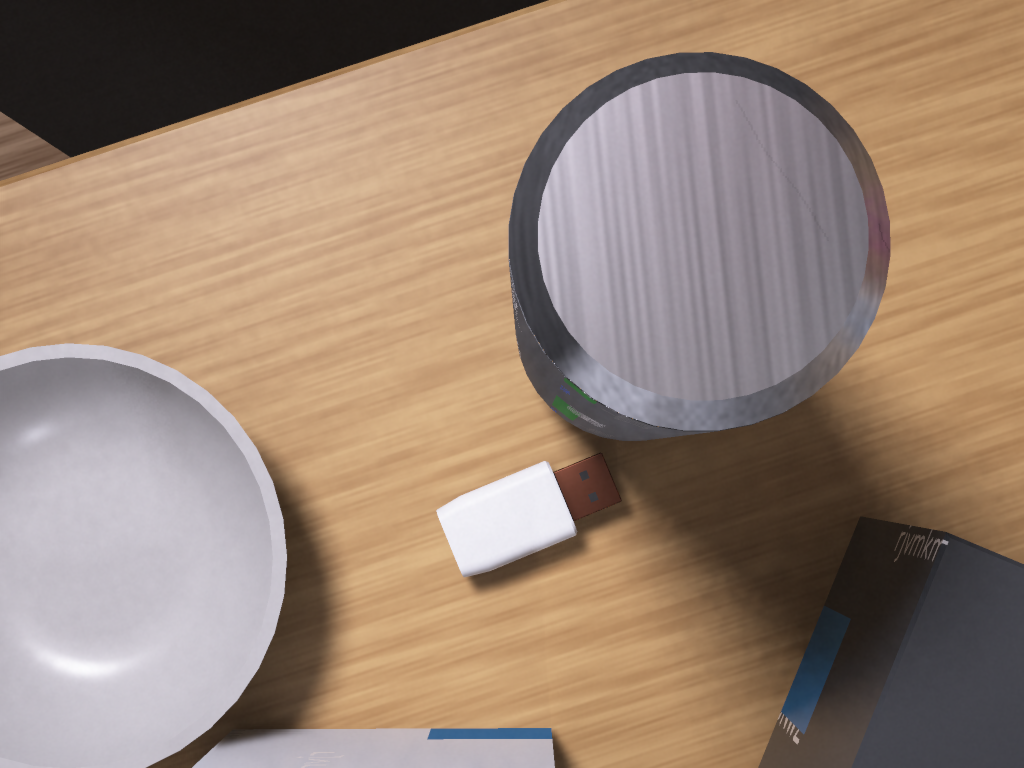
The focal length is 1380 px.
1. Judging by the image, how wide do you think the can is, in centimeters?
5.3 centimetres
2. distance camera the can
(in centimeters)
18.8 centimetres
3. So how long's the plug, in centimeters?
4.0 centimetres
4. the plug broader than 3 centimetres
no
